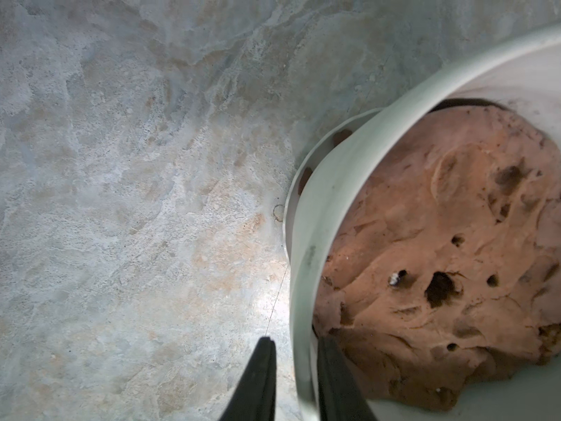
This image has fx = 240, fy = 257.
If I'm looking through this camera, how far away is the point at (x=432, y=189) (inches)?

About 4 inches from the camera.

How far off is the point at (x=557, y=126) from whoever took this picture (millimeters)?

Maybe 95 millimeters.

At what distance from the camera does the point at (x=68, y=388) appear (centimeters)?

29 centimeters, roughly.

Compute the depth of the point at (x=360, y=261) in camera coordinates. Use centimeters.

Around 12 centimeters.

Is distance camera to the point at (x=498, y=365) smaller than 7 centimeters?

no

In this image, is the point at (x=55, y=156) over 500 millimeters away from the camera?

no

